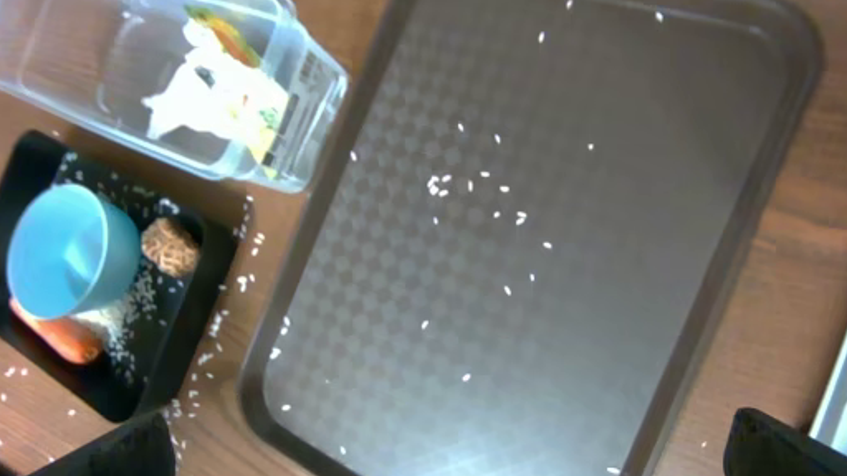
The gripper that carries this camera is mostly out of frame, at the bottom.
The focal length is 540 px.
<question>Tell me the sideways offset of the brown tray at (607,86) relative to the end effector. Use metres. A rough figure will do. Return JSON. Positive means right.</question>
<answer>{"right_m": 0.10}</answer>
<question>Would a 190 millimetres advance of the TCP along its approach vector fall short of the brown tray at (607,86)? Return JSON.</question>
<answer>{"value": true}</answer>
